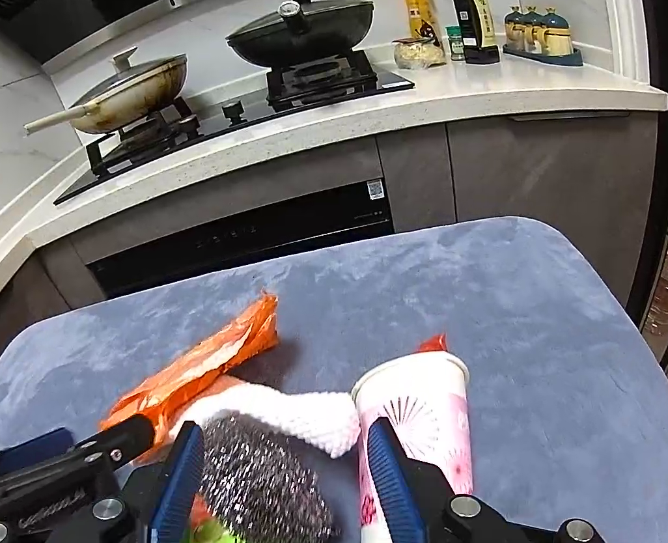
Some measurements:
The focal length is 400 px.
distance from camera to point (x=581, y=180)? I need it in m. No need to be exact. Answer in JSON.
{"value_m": 0.68}
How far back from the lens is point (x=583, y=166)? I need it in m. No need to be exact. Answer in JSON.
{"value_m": 0.66}
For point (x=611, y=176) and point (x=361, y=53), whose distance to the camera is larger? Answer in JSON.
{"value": "point (x=361, y=53)"}
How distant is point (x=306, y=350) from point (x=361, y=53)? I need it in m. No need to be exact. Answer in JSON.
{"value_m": 0.72}
